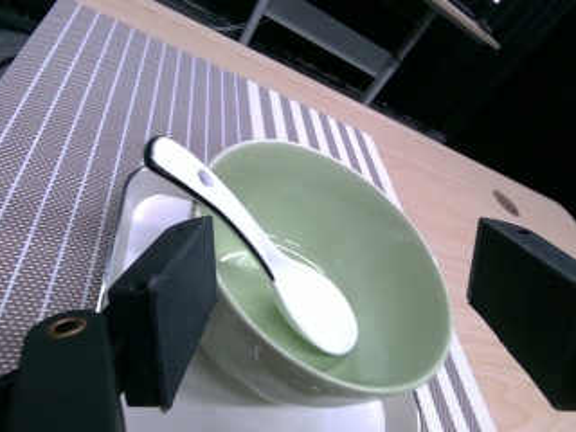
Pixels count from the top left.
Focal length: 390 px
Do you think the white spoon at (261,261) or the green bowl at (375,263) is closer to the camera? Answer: Comparing the white spoon at (261,261) with the green bowl at (375,263), the nearer to the camera is the white spoon.
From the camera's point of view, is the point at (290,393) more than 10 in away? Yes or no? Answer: No
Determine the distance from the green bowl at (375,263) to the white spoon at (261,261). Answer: The distance of the green bowl at (375,263) from the white spoon at (261,261) is about 8 cm.
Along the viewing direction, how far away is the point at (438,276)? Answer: Relative to the camera, the point at (438,276) sits at a depth of 18 cm.
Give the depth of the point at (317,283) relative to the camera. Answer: From the lens, the point at (317,283) is about 20 cm away.
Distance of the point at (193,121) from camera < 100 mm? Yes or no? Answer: No
